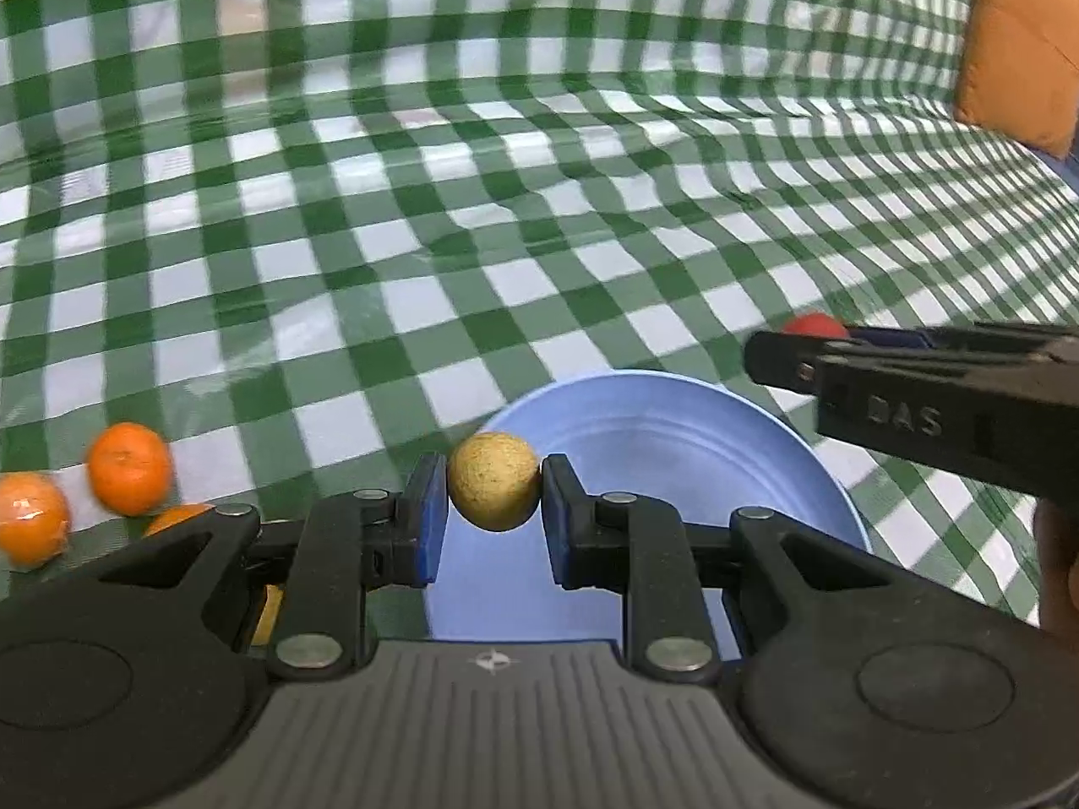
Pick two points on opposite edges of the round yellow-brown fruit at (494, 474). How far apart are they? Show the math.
True size ~ 2.3 cm
Opposite edges: (494, 432), (494, 531)
Size in pixels = 531 - 432 = 99 px
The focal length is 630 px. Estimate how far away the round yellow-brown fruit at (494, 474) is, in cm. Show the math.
Distance = focal length * true size / size in pixels = 630 * 2.3 / 99 = 14.6 cm
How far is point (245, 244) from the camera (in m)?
0.345
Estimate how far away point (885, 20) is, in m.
0.639
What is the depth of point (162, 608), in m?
0.061
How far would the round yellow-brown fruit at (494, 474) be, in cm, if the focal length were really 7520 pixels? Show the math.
Distance = focal length * true size / size in pixels = 7520 * 2.3 / 99 = 174.7 cm
